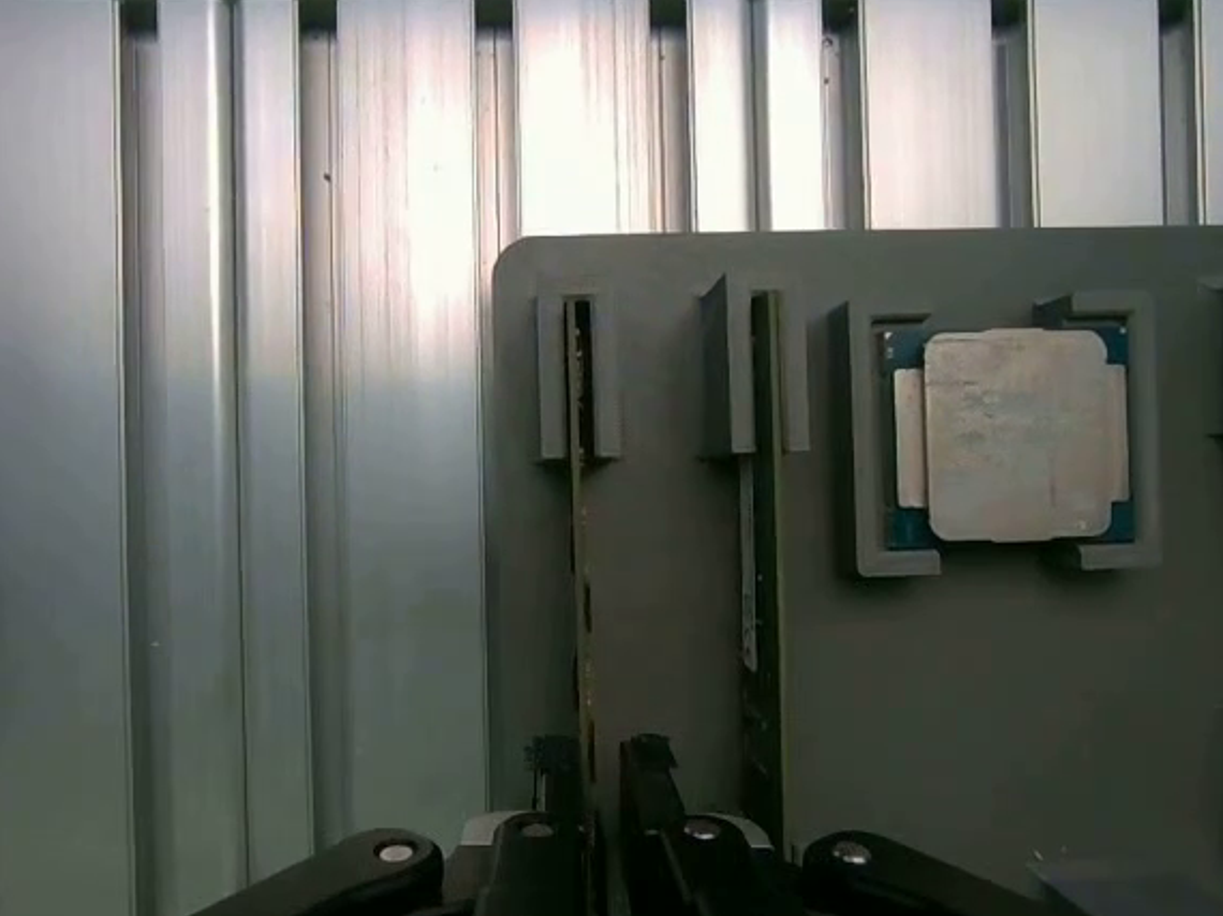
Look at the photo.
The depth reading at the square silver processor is 6.7 inches.
